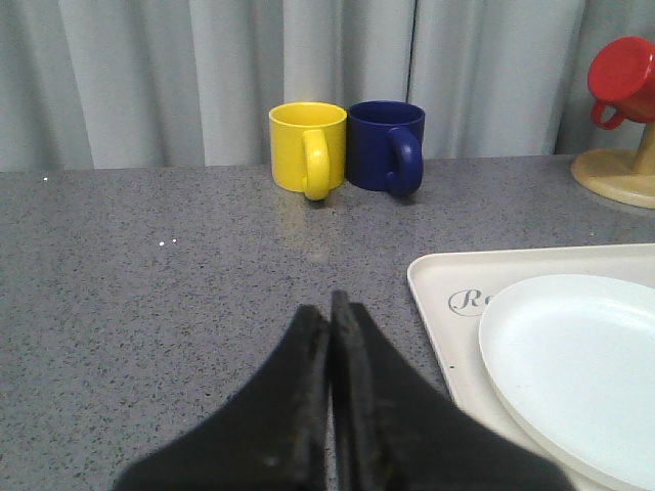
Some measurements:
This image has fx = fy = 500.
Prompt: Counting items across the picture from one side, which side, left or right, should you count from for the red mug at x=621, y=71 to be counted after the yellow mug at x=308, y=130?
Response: Left

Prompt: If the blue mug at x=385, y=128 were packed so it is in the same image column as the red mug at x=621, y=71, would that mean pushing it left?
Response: No

